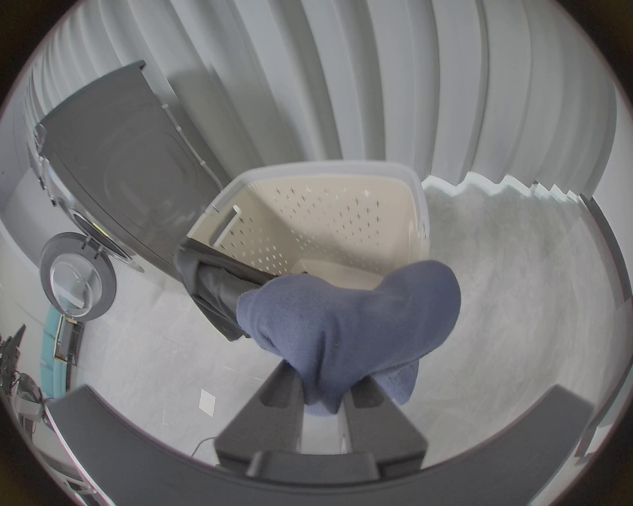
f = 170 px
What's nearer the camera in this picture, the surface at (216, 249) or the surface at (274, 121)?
The surface at (216, 249) is nearer.
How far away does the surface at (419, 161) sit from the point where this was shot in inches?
Close to 22.9 inches.
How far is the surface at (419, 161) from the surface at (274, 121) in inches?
~23.8 inches
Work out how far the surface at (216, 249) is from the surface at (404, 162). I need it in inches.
Estimated: 28.7 inches.
